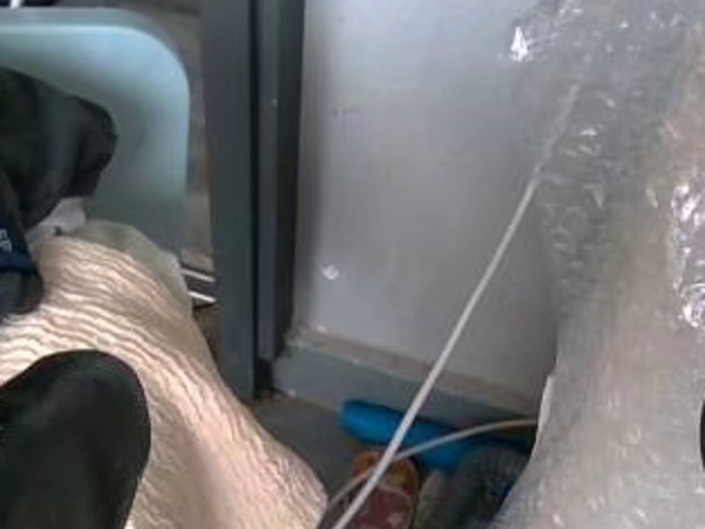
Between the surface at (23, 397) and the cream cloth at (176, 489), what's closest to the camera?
The surface at (23, 397) sits closer.
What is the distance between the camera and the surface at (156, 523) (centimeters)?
That's 31.9 cm.
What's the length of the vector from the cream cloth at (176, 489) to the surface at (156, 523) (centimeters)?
Roughly 2.1 cm.
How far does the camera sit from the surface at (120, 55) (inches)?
The surface at (120, 55) sits about 18.2 in away.
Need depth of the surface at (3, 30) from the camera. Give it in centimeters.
Its depth is about 44.5 cm.
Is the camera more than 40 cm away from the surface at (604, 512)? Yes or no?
No.
